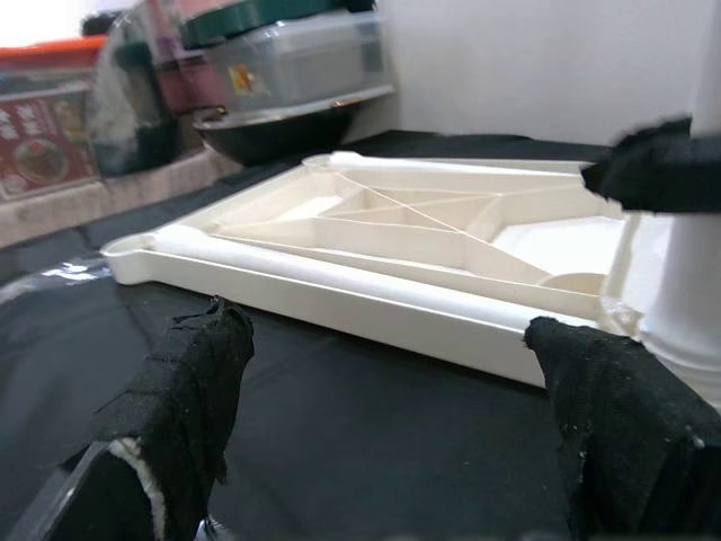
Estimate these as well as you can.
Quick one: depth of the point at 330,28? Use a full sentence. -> Along the camera's viewing axis, the point at 330,28 is 80.4 cm out.
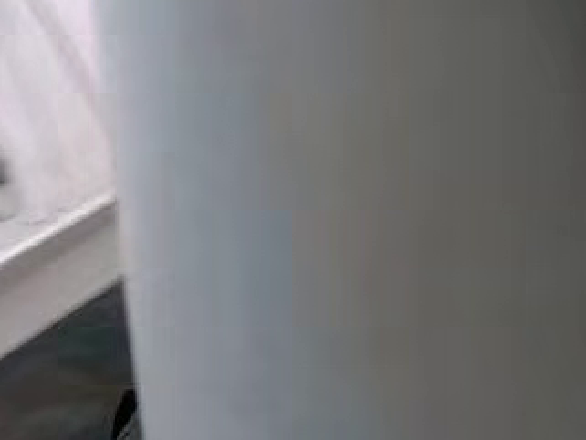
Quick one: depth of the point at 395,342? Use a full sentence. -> Along the camera's viewing axis, the point at 395,342 is 4.9 cm out.
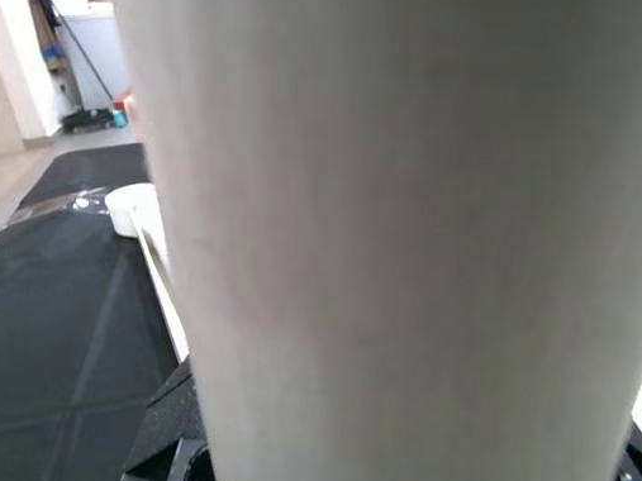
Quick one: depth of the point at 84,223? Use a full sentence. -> Along the camera's viewing axis, the point at 84,223 is 52.9 cm out.
